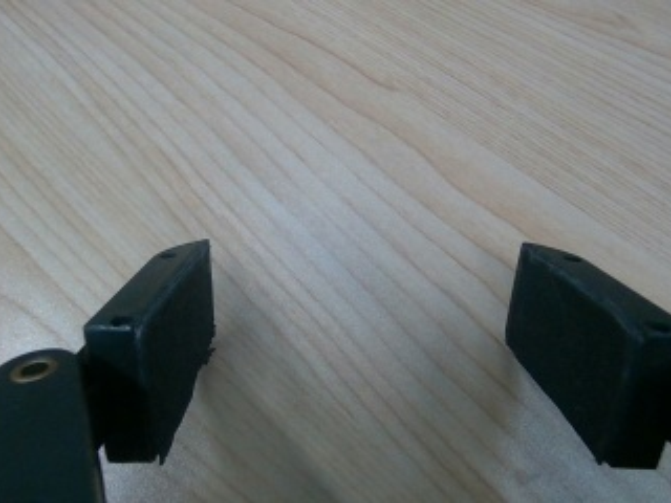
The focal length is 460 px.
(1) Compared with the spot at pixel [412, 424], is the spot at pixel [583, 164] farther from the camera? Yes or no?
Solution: yes
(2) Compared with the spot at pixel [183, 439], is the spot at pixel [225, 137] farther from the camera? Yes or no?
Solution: yes
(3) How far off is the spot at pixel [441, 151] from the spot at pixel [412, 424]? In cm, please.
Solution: 8.1 cm
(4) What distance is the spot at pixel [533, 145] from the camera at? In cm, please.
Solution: 14.3 cm
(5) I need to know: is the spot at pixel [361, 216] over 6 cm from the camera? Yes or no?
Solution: yes
